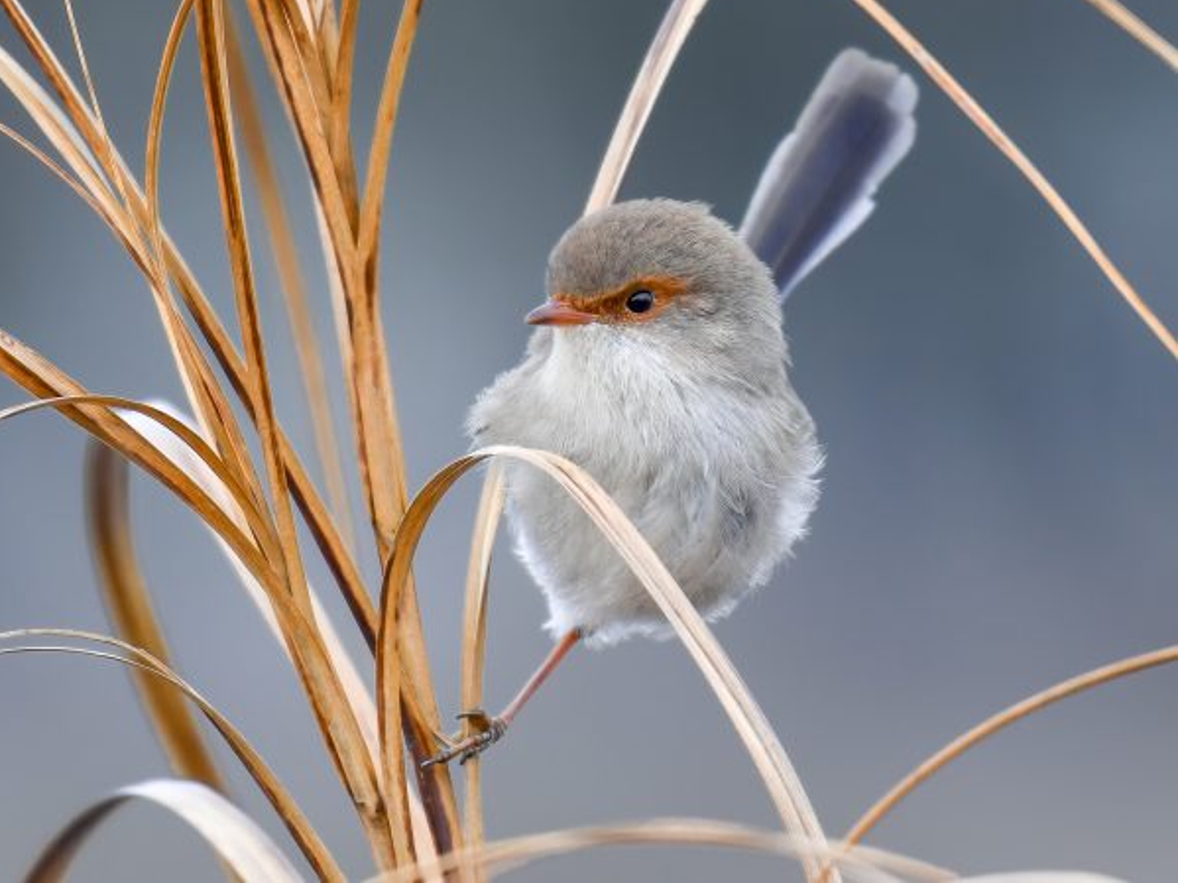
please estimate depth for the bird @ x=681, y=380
~0.32 metres
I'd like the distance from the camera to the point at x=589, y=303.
~0.33 metres
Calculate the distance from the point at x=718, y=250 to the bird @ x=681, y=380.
~0.02 metres
